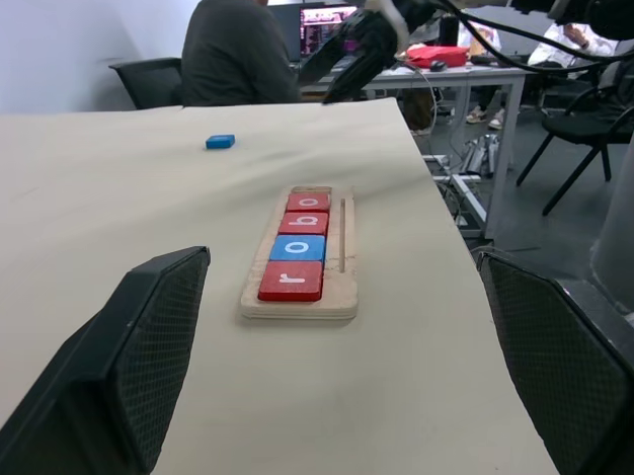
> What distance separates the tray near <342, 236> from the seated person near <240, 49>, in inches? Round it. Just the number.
36
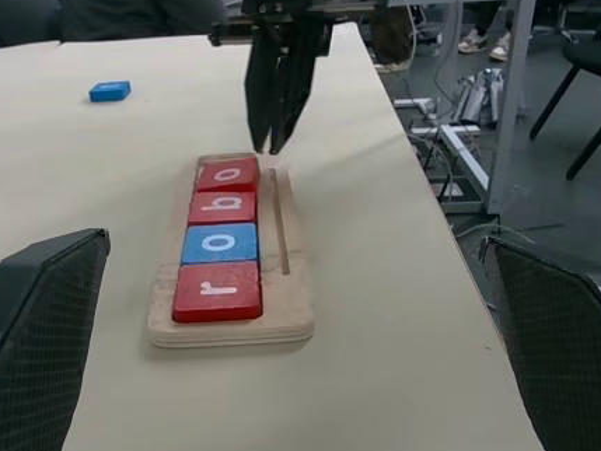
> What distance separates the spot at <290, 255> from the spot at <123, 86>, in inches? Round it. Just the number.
12
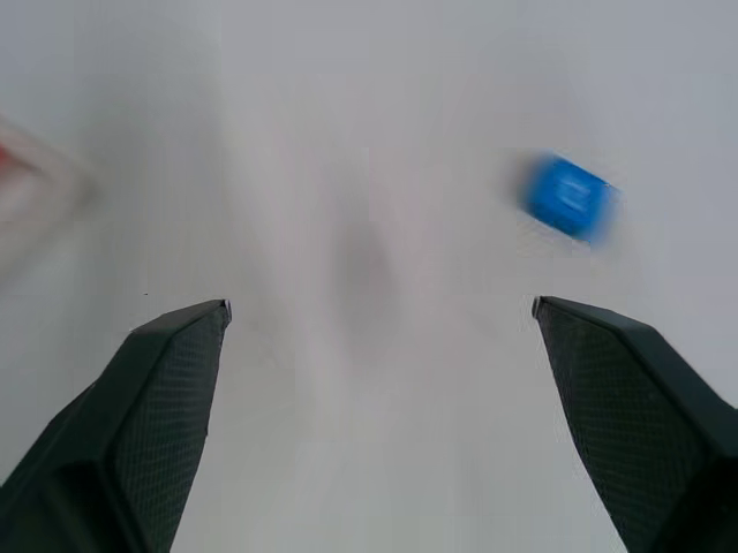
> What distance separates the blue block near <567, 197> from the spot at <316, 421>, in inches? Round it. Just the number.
5
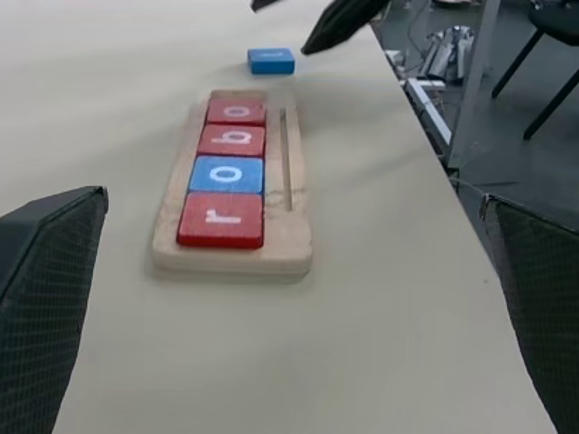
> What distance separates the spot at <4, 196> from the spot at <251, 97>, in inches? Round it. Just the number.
5
